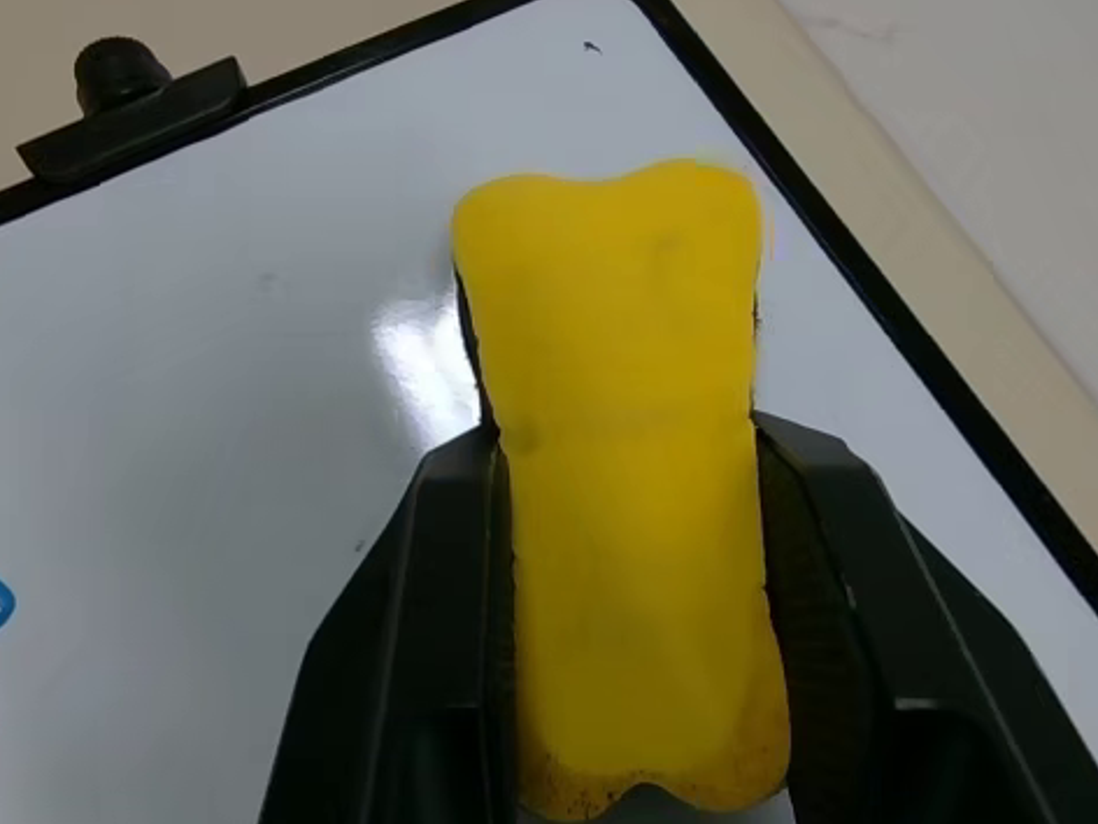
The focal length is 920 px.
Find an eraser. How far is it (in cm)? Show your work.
Position in the image: (631, 487)
Edges: (603, 179), (641, 784)
Apparent span = sqrt((641 - 603)^2 + (784 - 179)^2) = 606 px
Real span: about 6.3 cm
Depth = focal length * real span / apparent span = 920 * 6.3 / 606 = 9.6 cm
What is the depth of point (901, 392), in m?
0.115
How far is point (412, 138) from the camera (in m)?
0.130
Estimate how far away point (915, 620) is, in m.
0.067
